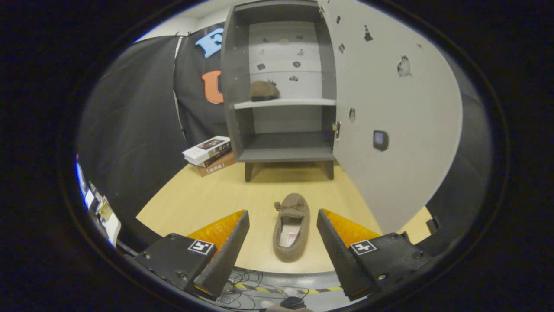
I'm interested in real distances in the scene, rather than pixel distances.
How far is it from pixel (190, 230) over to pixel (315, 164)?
37.9cm
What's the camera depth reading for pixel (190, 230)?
20.0cm
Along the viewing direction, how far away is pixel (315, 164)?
41.5cm
